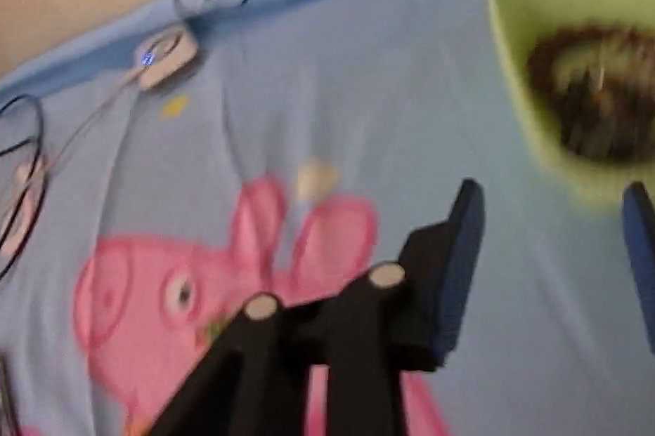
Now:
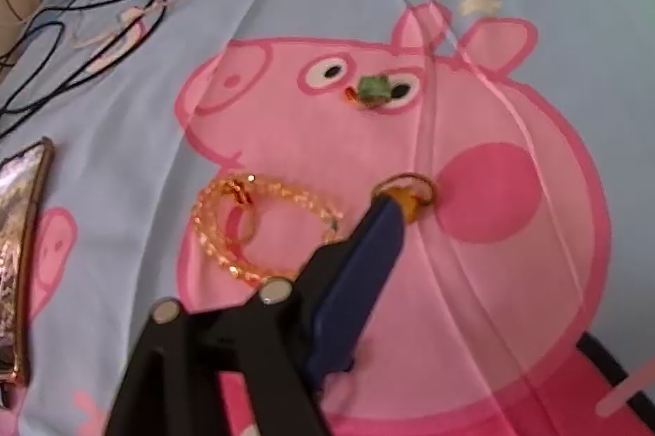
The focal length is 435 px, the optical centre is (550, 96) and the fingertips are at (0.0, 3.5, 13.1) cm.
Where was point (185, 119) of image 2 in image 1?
[84, 345]
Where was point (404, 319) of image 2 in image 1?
out of view
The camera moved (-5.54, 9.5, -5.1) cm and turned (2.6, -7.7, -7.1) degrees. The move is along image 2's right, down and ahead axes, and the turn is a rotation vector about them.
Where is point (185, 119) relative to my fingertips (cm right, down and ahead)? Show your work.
In image 1: (84, 345)
Lens distortion: too large to triangulate
Depth by eye ≈ 17.1 cm
Right of the camera ≈ -19.6 cm
Down from the camera ≈ 1.2 cm
Offset = (right, down, depth) - fingertips = (-19.6, 1.2, 17.1) - (0.0, 3.5, 13.1) = (-19.6, -2.3, 4.0) cm
Between the fingers? no
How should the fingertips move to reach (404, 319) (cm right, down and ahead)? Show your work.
In image 1: out of view, so can't triangulate
Depth by eye ≈ 12.0 cm
Right of the camera ≈ -4.7 cm
Down from the camera ≈ 7.1 cm
Offset = (right, down, depth) - fingertips = (-4.7, 7.1, 12.0) - (0.0, 3.5, 13.1) = (-4.7, 3.6, -1.1) cm
Between the fingers? no
